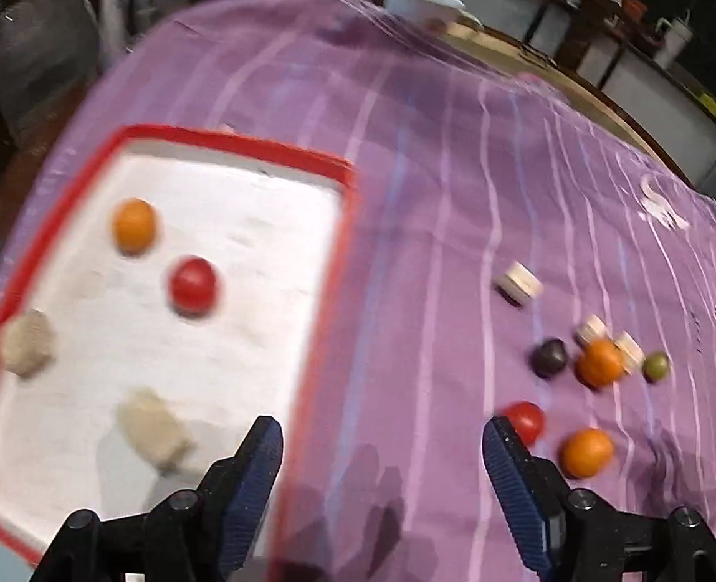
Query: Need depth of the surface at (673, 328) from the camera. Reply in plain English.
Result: About 0.301 meters.
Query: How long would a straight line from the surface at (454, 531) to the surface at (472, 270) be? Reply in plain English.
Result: 0.182 meters or so.
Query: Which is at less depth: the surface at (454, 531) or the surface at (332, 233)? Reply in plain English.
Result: The surface at (454, 531) sits closer.
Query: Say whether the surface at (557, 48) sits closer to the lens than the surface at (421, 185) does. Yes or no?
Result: No
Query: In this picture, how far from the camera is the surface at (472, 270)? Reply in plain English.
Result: I'd say 0.276 meters.
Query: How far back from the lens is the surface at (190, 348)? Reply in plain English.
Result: Looks like 0.205 meters.
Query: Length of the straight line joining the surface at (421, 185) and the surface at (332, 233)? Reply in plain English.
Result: 0.092 meters or so.
